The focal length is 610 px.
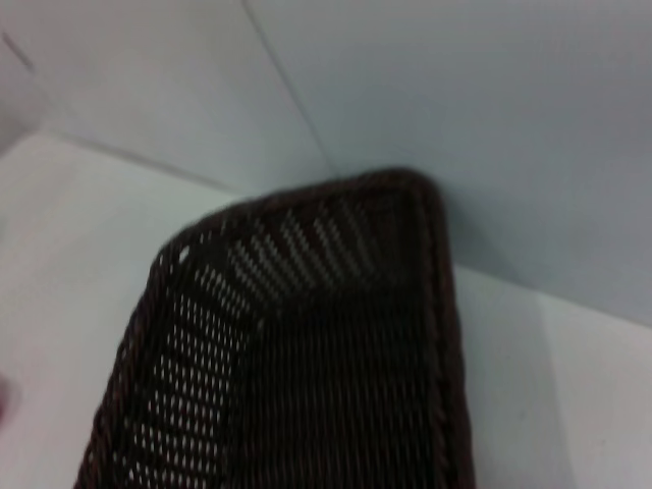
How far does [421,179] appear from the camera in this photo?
1.167ft

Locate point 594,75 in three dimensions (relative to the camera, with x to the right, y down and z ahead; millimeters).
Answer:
(99, -64, 235)

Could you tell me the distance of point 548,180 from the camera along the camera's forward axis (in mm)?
300

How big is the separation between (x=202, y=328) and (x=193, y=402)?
0.169 feet

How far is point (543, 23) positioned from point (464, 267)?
22.4 cm

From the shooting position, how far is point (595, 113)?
250 millimetres

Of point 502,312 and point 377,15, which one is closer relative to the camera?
point 377,15

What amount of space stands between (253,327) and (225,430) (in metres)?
0.078

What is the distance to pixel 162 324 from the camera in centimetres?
39.6

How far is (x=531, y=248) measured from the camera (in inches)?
14.20

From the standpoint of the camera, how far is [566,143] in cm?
27.3

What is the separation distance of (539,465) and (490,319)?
0.311 feet

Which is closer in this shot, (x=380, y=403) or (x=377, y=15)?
(x=377, y=15)

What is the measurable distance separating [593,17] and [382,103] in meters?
0.129

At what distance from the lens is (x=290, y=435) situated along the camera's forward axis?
1.292 feet

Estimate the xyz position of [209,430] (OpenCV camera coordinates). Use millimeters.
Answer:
(-81, 121, 406)

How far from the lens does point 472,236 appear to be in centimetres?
39.0

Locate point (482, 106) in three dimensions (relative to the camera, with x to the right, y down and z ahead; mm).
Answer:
(69, -64, 285)

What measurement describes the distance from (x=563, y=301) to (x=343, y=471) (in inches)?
6.73

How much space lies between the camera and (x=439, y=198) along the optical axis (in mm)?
347
